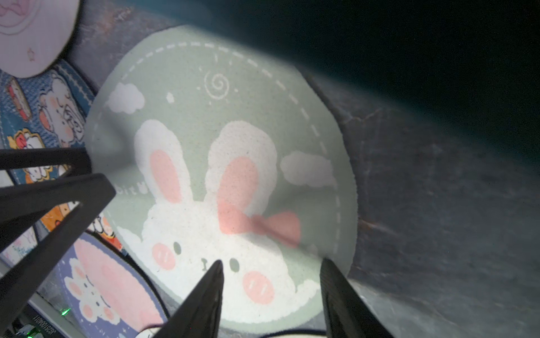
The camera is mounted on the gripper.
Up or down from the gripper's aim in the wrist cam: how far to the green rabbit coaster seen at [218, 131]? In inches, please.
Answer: 2.3 inches up.
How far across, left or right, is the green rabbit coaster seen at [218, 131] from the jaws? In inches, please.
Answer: 1.1 inches to the left.
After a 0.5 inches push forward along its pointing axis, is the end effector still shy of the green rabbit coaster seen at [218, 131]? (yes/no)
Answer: Yes.
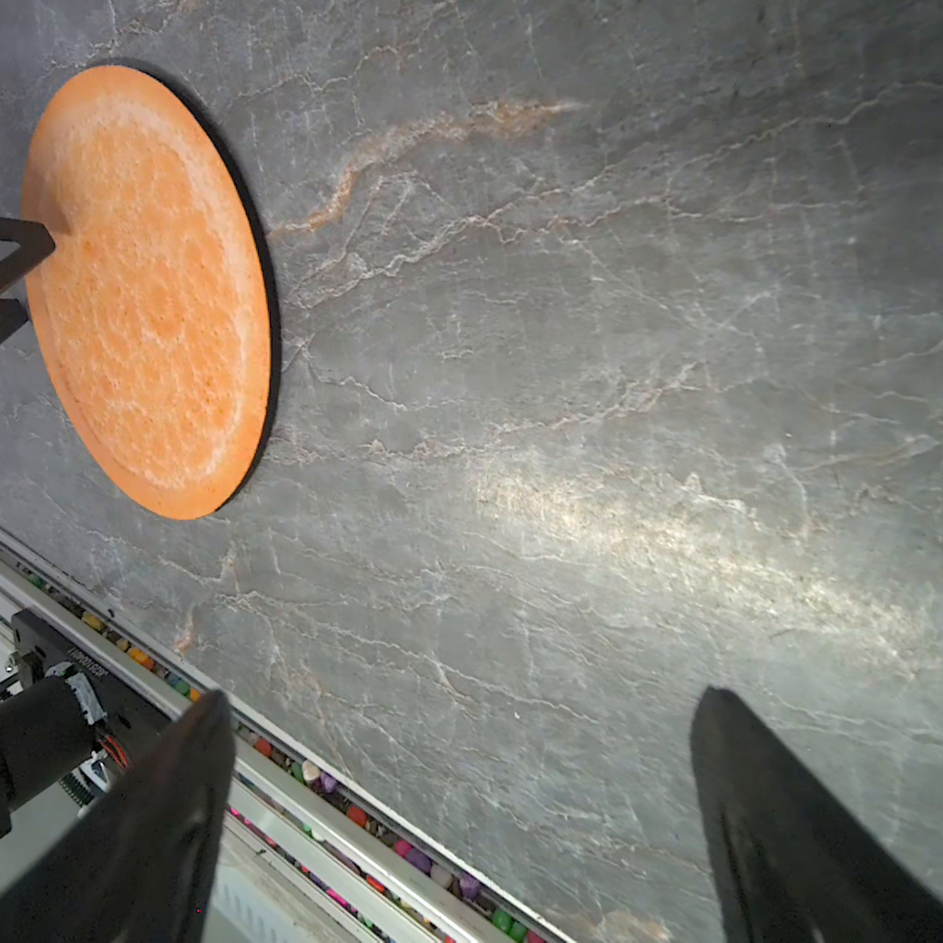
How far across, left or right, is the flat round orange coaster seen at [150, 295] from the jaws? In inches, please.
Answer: 6.1 inches to the left.
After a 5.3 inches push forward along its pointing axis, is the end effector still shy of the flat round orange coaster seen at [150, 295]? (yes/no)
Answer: Yes.
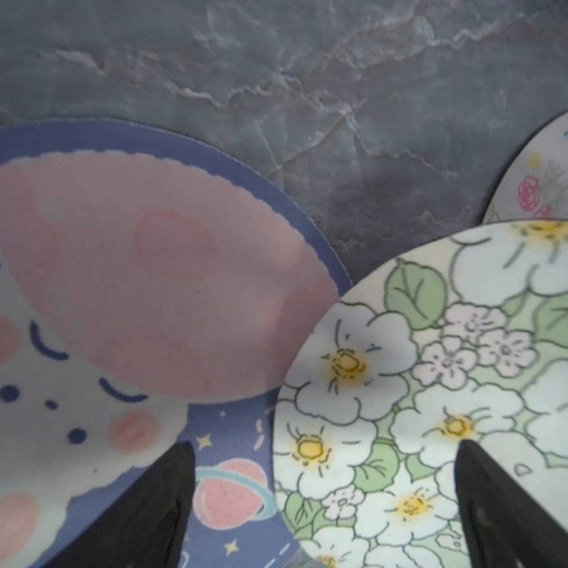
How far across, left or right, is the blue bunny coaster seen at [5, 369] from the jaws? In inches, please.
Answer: 3.8 inches to the left.
